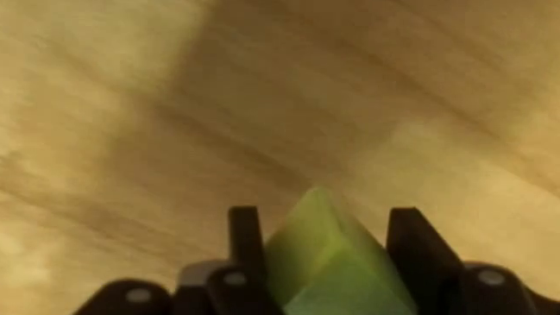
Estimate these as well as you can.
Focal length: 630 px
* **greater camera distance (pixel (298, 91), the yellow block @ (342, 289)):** pixel (298, 91)
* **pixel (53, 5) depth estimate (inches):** 8
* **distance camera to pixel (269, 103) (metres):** 0.22
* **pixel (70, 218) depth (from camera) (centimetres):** 23
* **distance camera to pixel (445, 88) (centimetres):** 22
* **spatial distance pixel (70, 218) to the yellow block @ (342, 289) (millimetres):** 130
